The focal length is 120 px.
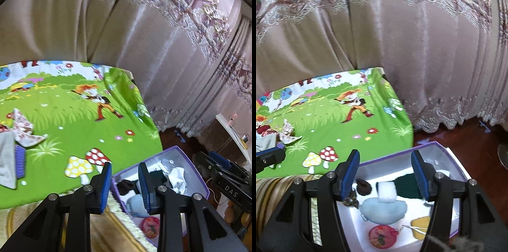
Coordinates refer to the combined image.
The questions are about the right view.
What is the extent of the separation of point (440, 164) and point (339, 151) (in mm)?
297

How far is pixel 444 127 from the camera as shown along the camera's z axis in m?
1.18

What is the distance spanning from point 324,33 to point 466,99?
3.859ft

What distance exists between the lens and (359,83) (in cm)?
62.9

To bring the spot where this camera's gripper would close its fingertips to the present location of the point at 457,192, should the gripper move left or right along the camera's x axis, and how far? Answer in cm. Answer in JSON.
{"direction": "right", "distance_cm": 4.8}

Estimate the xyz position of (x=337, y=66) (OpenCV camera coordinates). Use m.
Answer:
(-0.284, -0.365, 0.640)

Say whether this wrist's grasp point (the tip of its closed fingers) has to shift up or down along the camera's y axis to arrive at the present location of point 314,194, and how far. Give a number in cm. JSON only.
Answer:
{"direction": "down", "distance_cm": 1.9}

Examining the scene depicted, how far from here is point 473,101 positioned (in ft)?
3.01

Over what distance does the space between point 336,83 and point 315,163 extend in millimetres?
534

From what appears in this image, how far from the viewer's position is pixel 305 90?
24.68 inches

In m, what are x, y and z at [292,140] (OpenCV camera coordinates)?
(-0.298, 0.053, 0.312)

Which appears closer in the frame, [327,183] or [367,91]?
[327,183]

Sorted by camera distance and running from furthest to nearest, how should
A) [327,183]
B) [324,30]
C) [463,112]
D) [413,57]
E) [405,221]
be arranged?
[463,112], [413,57], [324,30], [405,221], [327,183]

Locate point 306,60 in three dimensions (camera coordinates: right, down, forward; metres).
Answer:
(-0.451, -0.379, 0.521)

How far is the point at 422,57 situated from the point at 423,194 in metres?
0.72

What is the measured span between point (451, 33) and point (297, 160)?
954 millimetres

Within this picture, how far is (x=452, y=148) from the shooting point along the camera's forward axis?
100.8cm

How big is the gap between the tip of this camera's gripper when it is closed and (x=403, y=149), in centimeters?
18.8

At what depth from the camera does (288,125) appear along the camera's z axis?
0.35 metres

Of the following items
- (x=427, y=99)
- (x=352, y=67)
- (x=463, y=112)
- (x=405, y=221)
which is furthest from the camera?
(x=463, y=112)

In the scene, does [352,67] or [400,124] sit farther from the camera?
[352,67]

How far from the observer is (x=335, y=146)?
0.32m

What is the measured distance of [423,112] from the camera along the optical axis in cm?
92.6

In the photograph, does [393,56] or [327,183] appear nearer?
[327,183]

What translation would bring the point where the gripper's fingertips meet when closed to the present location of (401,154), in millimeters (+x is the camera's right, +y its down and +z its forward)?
(45, 42, 168)

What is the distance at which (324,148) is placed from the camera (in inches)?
12.43

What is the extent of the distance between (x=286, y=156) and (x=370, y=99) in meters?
0.41
